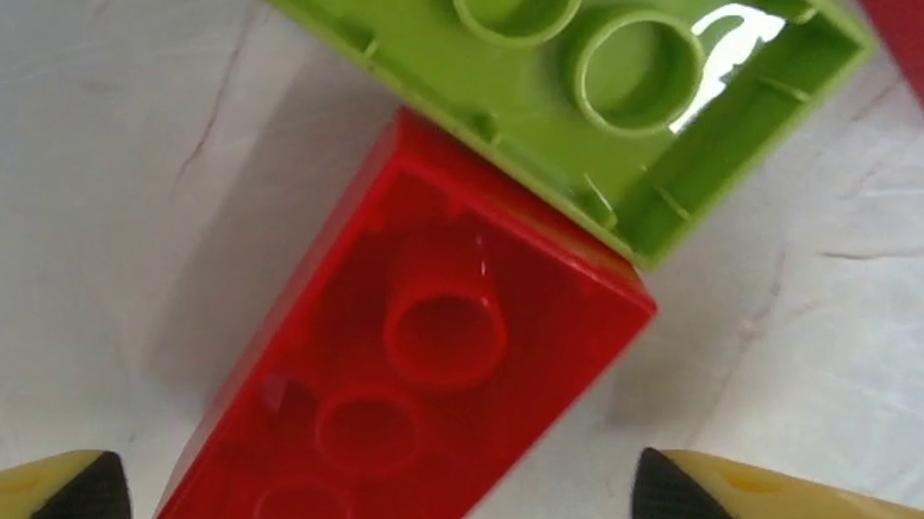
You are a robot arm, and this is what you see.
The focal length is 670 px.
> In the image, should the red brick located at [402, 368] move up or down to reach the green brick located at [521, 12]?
up
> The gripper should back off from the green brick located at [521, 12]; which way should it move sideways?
left
